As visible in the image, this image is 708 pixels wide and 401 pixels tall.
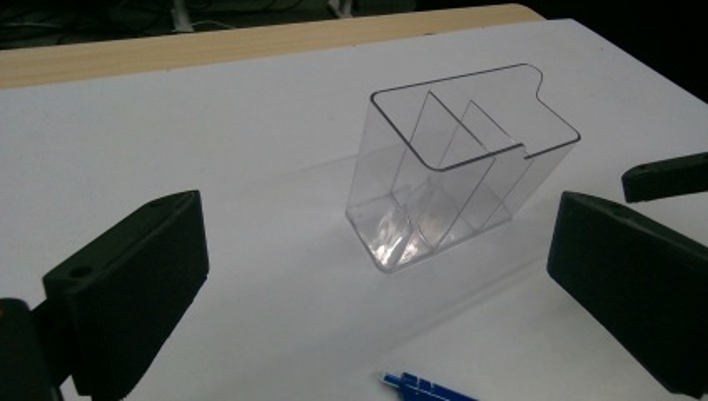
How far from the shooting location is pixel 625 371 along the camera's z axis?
0.744 ft

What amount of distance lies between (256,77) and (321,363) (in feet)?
0.880

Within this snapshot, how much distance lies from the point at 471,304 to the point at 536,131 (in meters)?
0.125

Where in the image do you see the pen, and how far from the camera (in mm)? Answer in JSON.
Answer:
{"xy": [426, 385], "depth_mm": 196}

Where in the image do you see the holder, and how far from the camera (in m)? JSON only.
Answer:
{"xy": [451, 182], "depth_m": 0.177}

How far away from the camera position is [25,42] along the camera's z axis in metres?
1.336

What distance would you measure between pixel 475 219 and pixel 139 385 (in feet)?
0.702

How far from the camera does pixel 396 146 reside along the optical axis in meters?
0.180

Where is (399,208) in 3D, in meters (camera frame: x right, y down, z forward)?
(0.025, 0.004, 0.197)

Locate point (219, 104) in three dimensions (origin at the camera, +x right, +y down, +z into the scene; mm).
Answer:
(-119, -85, 319)

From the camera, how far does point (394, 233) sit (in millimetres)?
211

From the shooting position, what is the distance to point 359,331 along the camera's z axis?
0.710 ft

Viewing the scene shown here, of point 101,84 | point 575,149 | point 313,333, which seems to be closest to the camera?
point 313,333

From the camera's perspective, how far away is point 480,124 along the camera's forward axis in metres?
0.236

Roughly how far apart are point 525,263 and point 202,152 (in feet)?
0.845

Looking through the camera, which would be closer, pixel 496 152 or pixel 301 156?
pixel 496 152

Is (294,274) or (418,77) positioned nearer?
(294,274)

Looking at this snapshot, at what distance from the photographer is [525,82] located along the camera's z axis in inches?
9.55

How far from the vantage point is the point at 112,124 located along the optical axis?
11.27 inches
